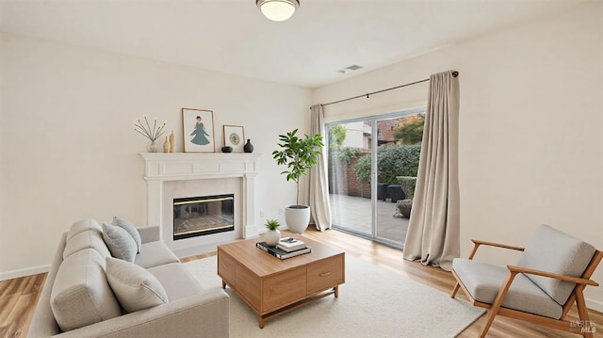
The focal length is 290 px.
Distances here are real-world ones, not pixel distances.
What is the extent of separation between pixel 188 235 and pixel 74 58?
274 centimetres

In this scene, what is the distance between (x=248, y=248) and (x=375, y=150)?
2.70m

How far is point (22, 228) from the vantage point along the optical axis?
3.27m

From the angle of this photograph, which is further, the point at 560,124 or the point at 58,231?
the point at 58,231

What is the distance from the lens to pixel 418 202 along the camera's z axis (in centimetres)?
386

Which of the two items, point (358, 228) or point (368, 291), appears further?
point (358, 228)

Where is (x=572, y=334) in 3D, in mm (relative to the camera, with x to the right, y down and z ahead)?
(2099, 1285, 2209)

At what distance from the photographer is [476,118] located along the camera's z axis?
10.8 ft

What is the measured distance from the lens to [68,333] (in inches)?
46.7

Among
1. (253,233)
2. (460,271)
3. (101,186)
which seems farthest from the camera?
(253,233)

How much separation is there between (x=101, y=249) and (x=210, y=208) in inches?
102

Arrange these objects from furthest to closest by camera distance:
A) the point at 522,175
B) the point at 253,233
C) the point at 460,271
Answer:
the point at 253,233 > the point at 522,175 > the point at 460,271

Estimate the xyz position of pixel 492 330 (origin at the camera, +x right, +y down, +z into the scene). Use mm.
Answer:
(1515, 1287, 2264)

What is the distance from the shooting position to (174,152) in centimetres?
417

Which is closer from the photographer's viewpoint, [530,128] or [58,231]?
[530,128]

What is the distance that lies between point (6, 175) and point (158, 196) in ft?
5.10

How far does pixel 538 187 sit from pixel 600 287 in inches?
38.1

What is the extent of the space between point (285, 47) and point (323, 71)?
1.12 metres

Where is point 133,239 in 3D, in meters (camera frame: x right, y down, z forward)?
(-1.55, 0.65, 2.62)

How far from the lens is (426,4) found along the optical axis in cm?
259

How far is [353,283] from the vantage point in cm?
310

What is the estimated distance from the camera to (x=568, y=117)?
266 centimetres

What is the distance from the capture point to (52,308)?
1.23 meters
